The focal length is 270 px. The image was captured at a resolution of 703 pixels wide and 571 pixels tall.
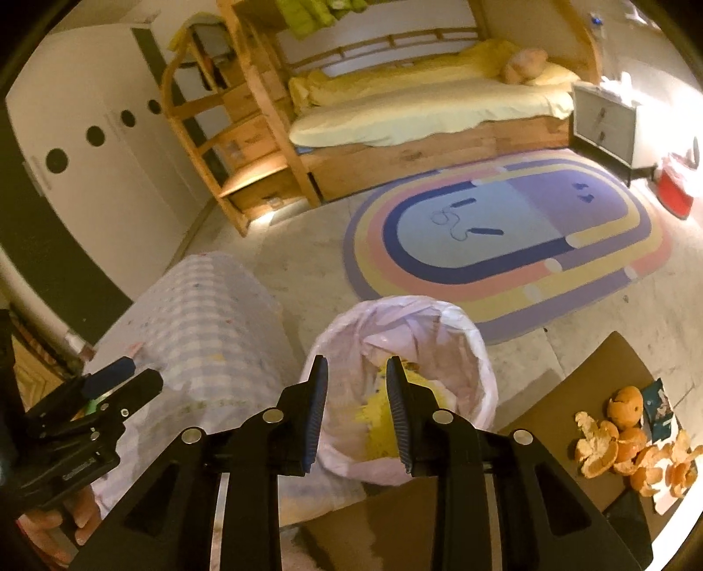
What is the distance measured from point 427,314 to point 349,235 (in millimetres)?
730

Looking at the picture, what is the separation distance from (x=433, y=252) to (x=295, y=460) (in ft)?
2.794

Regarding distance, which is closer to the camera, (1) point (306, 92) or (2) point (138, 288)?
(2) point (138, 288)

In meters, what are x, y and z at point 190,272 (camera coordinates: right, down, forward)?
(-0.300, -0.049, 0.429)

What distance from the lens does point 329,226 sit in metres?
1.153

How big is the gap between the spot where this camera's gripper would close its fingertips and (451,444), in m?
0.069

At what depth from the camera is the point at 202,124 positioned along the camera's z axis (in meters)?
1.978

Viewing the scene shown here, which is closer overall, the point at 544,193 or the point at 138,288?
the point at 544,193

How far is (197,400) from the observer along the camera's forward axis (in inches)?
9.20

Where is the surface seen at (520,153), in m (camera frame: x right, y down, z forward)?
(0.884, -0.779, 1.098)

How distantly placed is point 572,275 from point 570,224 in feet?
0.850

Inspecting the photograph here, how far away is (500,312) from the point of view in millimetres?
639

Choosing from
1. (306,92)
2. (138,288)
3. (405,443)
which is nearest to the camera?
(405,443)

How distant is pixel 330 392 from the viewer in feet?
1.377

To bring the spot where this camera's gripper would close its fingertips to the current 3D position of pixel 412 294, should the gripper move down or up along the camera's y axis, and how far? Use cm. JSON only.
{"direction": "up", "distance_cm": 5.0}

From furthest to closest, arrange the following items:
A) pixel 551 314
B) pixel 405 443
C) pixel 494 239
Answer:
pixel 494 239
pixel 551 314
pixel 405 443

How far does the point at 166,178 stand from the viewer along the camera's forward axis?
4.998ft

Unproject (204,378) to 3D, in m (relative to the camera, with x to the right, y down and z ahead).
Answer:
(-0.168, 0.088, 0.259)

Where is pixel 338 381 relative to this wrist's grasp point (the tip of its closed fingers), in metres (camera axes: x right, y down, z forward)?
(-0.029, 0.104, 0.316)

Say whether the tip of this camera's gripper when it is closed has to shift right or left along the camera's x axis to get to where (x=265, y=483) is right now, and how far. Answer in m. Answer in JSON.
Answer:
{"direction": "left", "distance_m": 0.023}

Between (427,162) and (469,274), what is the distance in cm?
71.3

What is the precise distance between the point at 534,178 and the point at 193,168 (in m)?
2.471

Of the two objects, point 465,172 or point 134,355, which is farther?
point 465,172

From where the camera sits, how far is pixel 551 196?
0.834 meters

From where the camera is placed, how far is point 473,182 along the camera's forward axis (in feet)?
3.396

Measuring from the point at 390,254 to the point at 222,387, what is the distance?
74.2cm

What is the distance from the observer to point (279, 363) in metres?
0.452
